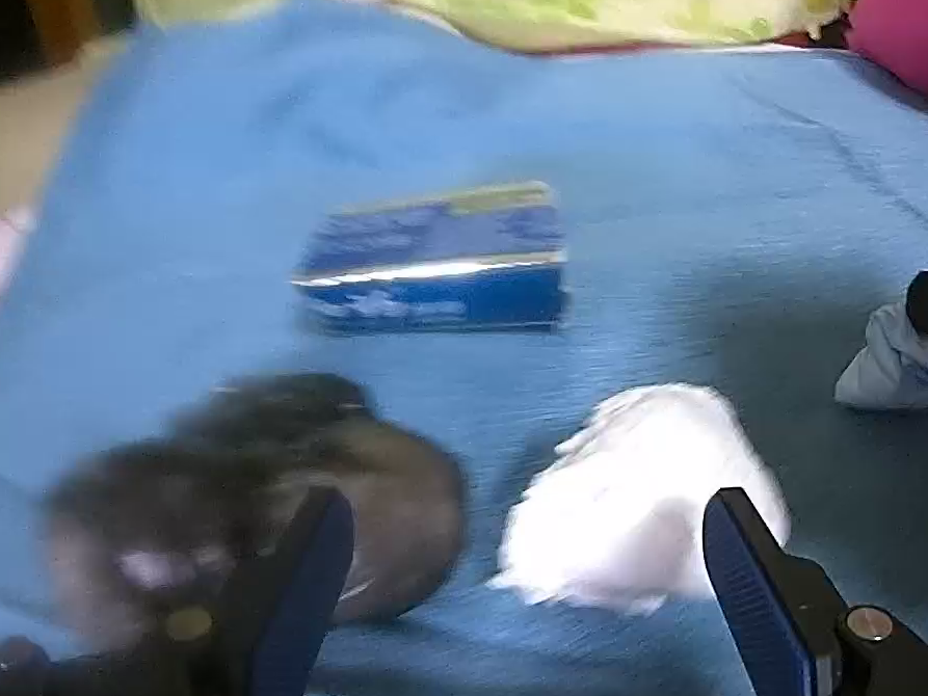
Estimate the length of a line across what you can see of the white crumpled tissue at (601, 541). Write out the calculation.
Real span: about 7.0 cm
Edges: (524, 601), (744, 432)
Span in the image = sqrt((744 - 524)^2 + (601 - 432)^2) = 277 px
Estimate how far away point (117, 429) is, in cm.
21.1
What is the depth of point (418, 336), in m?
0.235
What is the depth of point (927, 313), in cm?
15.5
